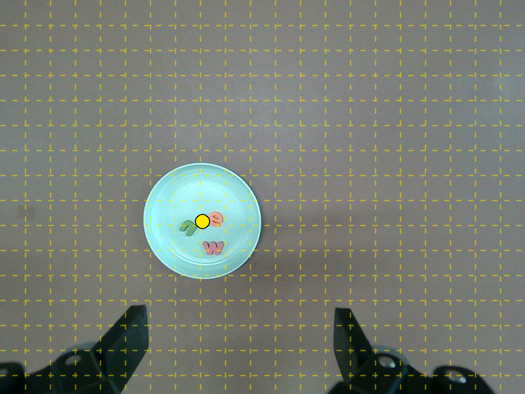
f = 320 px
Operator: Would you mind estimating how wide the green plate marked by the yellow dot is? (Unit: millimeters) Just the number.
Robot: 198
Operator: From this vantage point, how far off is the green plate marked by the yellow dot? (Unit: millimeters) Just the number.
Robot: 552
